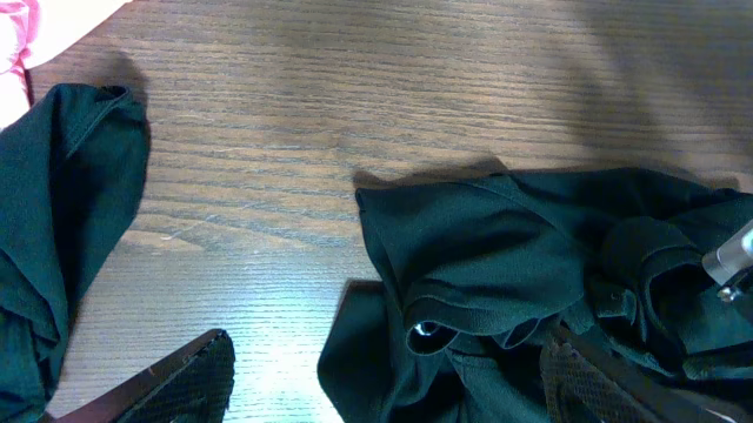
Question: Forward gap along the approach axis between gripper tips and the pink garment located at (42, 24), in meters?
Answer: About 0.189 meters

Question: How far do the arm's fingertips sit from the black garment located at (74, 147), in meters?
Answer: About 0.206 meters

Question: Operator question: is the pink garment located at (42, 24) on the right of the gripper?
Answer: No

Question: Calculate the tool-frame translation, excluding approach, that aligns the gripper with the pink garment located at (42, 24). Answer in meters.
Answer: 0.207 meters to the left and 0.073 meters up

